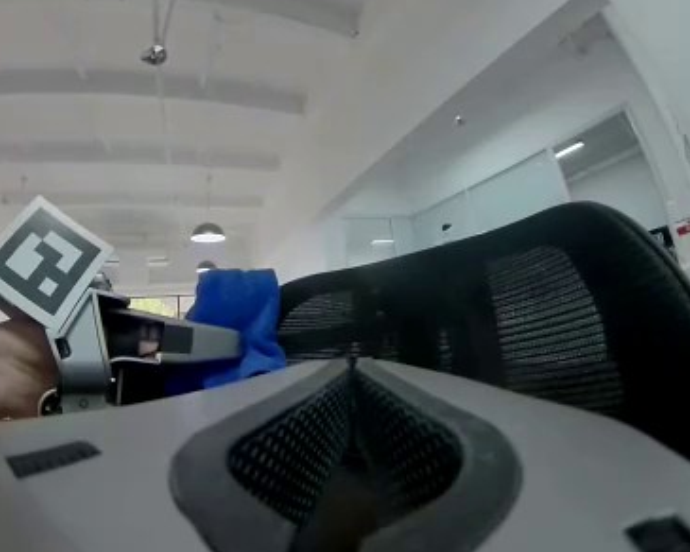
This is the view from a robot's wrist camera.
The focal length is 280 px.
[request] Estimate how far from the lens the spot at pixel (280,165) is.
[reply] 457.6 centimetres
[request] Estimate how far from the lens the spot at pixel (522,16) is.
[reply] 89.2 centimetres
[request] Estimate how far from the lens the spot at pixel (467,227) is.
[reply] 373.3 centimetres
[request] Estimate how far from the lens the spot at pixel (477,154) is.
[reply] 332.7 centimetres
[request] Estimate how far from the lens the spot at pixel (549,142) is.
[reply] 251.0 centimetres
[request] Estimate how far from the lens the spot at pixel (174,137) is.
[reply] 347.6 centimetres
